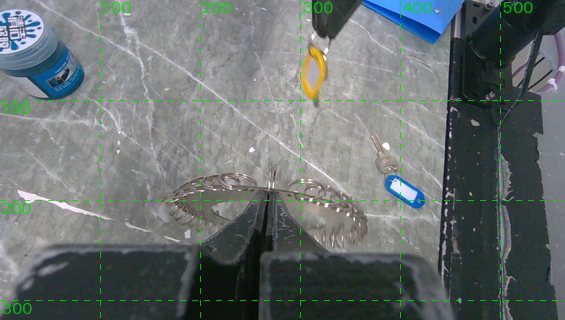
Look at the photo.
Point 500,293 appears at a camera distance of 29 cm.
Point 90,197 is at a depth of 29 cm.
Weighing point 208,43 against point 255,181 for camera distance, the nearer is point 255,181.
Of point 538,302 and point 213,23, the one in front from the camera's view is point 538,302.
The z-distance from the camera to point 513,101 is 38 cm.
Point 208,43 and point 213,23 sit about 3 cm from each other.
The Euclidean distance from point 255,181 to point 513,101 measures 36 cm.
